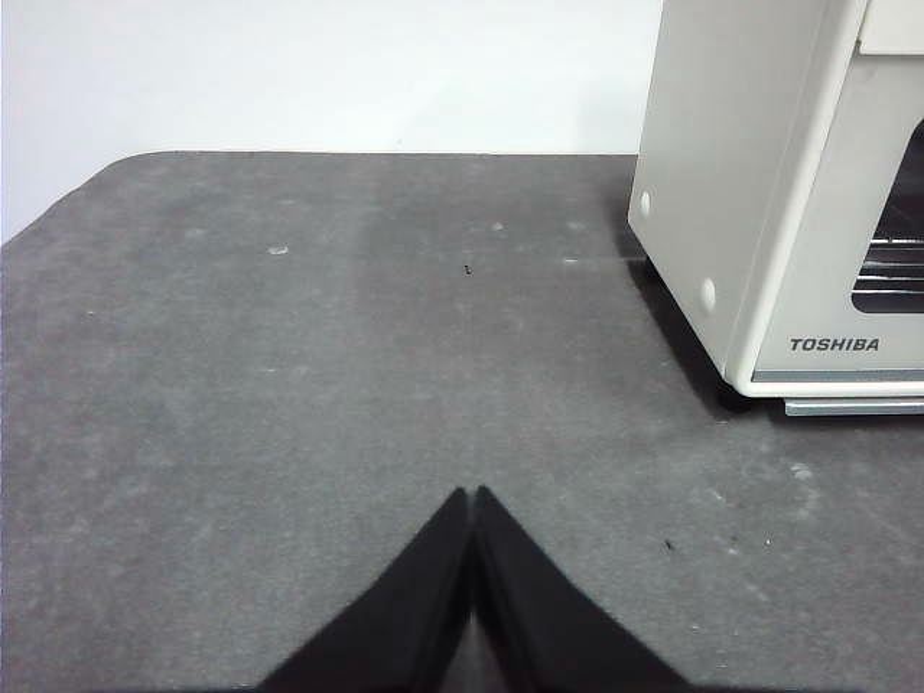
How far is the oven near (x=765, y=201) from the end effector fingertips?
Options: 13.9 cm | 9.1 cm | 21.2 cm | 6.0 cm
21.2 cm
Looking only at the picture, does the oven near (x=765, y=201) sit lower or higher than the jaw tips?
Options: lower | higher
higher
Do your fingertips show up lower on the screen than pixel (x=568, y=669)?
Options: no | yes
no
